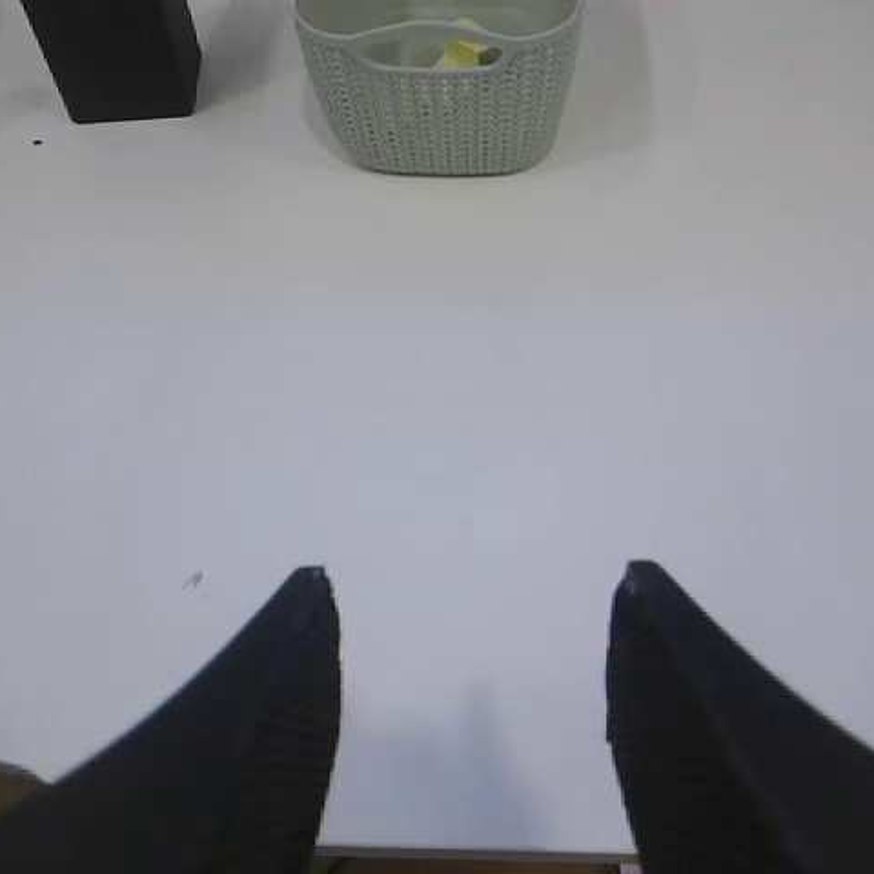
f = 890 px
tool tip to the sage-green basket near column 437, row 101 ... 391 mm
